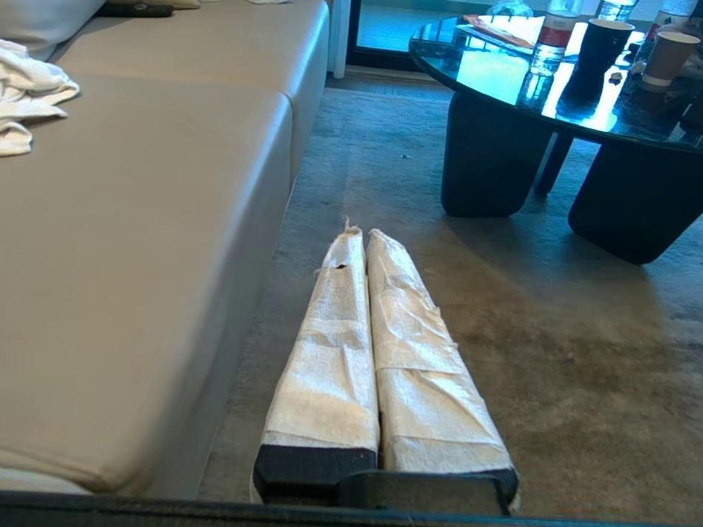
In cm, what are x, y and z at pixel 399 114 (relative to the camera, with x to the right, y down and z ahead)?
(18.8, -60.9, 196.6)

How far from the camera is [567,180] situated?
1.66 m

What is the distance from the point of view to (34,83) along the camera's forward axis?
2.397ft

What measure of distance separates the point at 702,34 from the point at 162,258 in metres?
1.31

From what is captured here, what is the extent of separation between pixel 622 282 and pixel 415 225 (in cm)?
54.4

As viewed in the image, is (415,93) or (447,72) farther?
(415,93)

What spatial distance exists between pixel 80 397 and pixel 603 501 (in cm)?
82.0

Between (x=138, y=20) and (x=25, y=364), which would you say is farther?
(x=138, y=20)

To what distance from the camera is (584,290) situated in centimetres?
121.3

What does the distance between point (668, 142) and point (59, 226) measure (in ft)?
3.19

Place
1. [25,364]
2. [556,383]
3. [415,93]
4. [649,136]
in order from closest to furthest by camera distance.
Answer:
[25,364] < [649,136] < [556,383] < [415,93]

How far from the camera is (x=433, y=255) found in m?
1.25

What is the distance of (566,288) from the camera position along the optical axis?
1.22 m

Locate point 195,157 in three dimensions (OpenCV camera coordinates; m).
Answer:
(-0.222, -0.150, 0.656)

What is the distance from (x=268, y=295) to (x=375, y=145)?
0.87 m

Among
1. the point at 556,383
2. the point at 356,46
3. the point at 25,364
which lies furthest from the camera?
the point at 356,46

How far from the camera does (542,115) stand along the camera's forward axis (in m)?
0.91

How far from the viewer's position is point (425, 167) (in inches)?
64.49

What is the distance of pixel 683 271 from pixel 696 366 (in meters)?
0.37

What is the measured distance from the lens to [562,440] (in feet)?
2.88

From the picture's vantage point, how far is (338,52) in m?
2.18

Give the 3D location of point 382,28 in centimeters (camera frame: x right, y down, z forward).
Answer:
(16.0, -128.6, 261.6)

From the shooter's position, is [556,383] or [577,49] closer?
[556,383]
